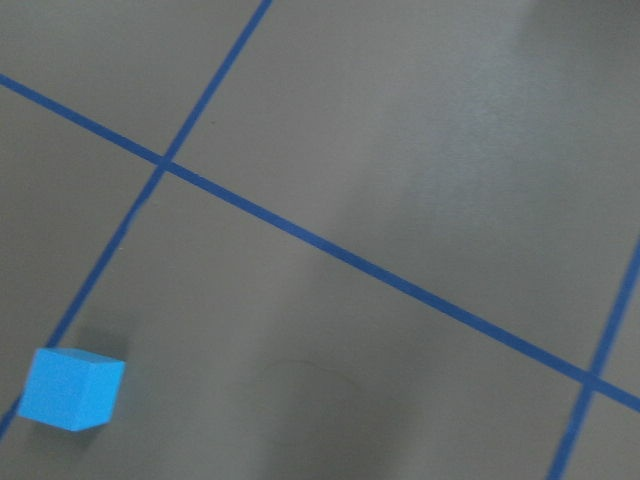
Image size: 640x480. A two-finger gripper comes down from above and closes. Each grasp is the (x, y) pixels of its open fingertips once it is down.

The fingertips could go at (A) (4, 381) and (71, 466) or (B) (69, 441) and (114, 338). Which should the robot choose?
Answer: B

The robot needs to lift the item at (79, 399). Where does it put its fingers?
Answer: [[46, 343], [111, 428]]

